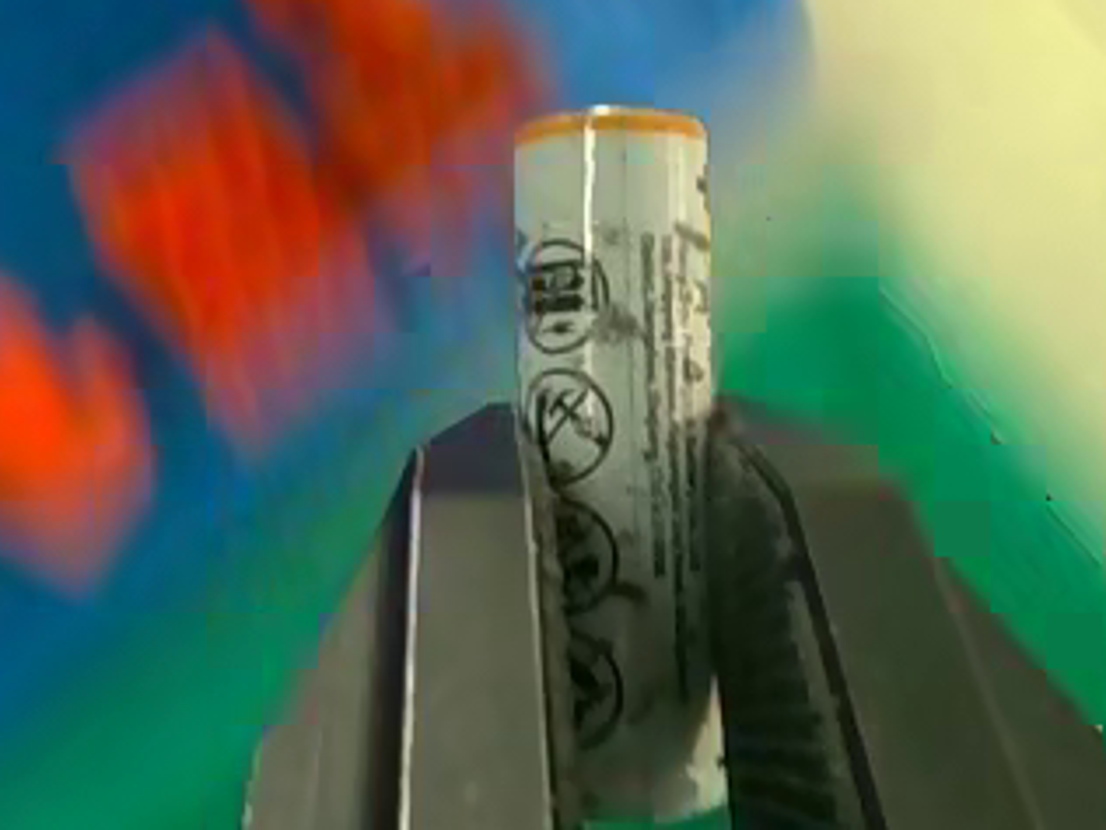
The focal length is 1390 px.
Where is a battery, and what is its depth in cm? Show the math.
Pixel: (614, 183)
Endpoints: (611, 109), (626, 817)
Apparent size = sqrt((626 - 611)^2 + (817 - 109)^2) = 708 px
True size ≈ 4.8 cm
Distance from the camera = focal length * true size / apparent size = 1390 * 4.8 / 708 = 9.4 cm
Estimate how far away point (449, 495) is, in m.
0.08
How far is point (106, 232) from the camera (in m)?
0.20
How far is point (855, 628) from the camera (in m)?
0.07
